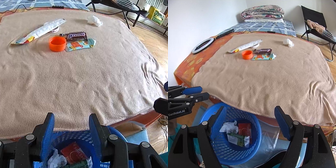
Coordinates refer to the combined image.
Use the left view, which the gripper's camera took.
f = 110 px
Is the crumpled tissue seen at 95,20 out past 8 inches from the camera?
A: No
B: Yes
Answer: B
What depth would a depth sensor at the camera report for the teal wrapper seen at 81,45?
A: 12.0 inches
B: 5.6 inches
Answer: A
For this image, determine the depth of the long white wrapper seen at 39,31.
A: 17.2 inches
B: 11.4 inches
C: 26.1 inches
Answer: B
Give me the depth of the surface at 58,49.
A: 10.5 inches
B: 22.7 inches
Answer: A
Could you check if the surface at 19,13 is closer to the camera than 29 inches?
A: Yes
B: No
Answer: A
